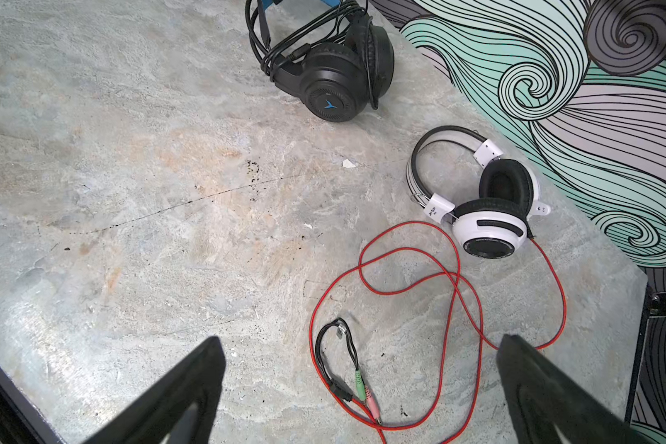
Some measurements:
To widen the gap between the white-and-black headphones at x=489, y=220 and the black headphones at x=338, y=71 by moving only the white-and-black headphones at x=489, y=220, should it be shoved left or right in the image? right
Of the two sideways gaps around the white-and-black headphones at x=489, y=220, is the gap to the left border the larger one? yes
